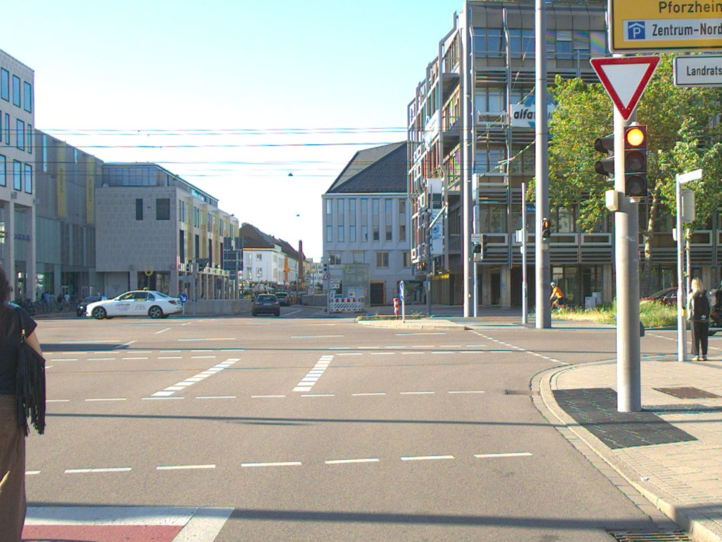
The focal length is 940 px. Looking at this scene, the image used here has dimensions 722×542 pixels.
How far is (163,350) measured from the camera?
2195 centimetres

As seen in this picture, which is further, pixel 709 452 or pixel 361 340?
pixel 361 340

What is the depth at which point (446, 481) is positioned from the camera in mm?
7411

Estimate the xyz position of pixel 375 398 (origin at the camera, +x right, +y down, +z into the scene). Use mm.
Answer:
(190, 1622, 12540)

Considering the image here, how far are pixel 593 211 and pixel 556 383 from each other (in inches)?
1937

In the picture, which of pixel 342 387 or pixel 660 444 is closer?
pixel 660 444

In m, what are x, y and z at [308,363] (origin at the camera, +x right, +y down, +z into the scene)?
(-1.00, 1.71, 18.37)

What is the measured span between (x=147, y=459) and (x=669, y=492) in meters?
4.45

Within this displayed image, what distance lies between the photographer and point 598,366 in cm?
1694

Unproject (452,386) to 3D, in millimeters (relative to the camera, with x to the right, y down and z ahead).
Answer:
(1357, 1634, 13926)

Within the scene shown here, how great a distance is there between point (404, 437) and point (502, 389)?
4601mm

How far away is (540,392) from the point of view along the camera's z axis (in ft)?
43.5

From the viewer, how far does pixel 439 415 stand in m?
10.9

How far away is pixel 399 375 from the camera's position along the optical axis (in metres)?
15.6

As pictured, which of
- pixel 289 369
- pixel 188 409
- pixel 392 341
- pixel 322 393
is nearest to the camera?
pixel 188 409

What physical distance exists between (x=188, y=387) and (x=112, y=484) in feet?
22.2

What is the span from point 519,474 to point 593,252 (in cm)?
6121

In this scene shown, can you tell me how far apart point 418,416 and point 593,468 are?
3.31 m

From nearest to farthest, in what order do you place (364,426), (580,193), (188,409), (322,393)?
(364,426) → (188,409) → (322,393) → (580,193)

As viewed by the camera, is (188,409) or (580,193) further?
(580,193)

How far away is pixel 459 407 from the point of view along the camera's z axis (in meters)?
11.6

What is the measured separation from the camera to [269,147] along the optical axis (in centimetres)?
3731

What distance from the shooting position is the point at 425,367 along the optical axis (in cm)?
1732
